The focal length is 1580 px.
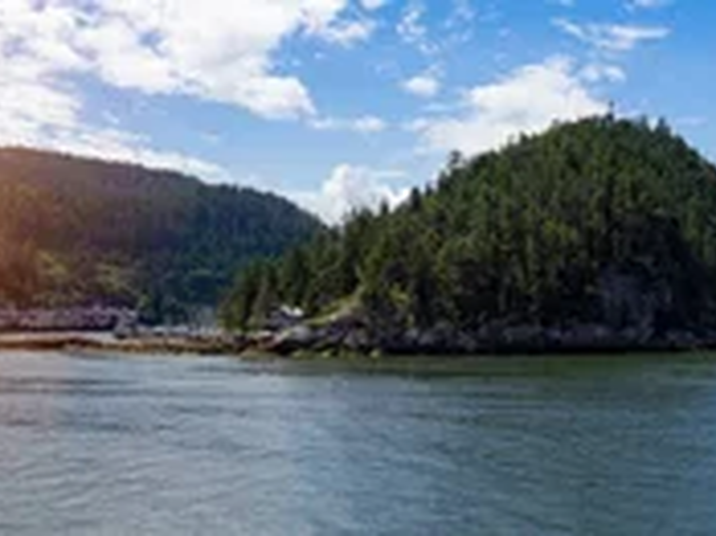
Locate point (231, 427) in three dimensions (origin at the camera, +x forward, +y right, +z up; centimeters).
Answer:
(6718, -501, -654)

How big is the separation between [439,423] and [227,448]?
469 inches

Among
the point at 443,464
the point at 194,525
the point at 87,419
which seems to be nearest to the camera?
the point at 194,525

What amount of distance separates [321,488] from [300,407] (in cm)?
3379

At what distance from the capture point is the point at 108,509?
41.9m

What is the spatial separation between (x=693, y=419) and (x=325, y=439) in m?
17.3

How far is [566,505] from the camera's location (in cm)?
4090

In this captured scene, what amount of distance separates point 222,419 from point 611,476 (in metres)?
28.2

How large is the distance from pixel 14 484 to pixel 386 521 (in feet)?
44.1

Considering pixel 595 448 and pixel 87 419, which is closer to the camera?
pixel 595 448

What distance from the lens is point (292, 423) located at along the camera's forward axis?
68.9 meters

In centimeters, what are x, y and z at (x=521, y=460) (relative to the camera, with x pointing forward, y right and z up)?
(5165, 528, -628)

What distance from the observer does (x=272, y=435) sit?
63.1 meters

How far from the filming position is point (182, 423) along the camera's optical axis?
69.7 metres

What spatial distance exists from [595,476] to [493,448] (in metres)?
9.24

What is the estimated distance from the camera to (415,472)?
49011mm

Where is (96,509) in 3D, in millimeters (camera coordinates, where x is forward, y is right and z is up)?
(41955, -6392, -6068)

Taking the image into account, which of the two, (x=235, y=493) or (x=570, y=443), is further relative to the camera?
(x=570, y=443)

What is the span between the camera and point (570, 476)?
47032 mm

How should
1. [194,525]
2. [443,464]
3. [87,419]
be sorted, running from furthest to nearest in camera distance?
[87,419] → [443,464] → [194,525]

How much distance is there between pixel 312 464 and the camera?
2054 inches

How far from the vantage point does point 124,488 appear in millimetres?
46148

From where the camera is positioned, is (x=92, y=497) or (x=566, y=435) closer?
(x=92, y=497)
